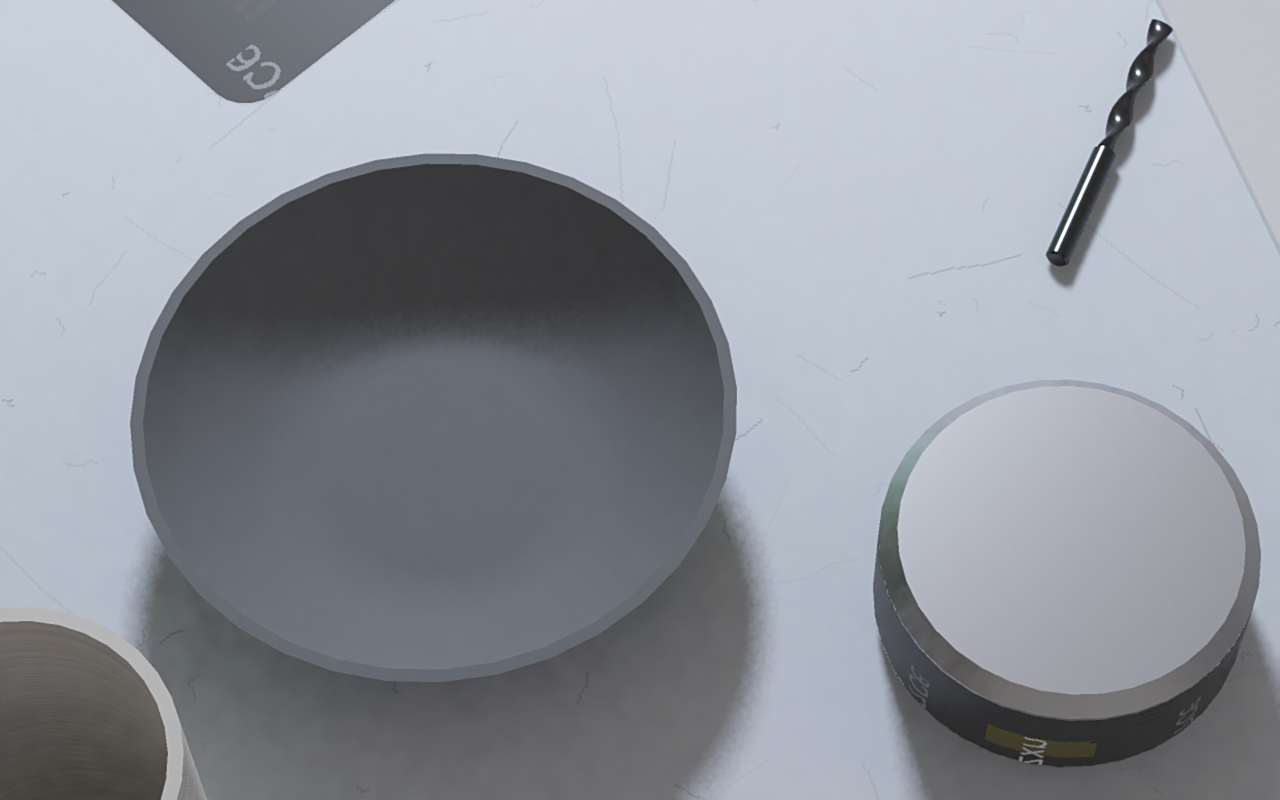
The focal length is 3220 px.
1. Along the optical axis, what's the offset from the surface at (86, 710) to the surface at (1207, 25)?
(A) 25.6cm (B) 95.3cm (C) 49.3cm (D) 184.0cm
(B)
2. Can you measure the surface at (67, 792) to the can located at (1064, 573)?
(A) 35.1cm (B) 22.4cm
(B)
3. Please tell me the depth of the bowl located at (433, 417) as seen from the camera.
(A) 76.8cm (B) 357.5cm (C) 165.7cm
(A)
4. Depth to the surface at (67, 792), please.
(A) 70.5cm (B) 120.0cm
(A)
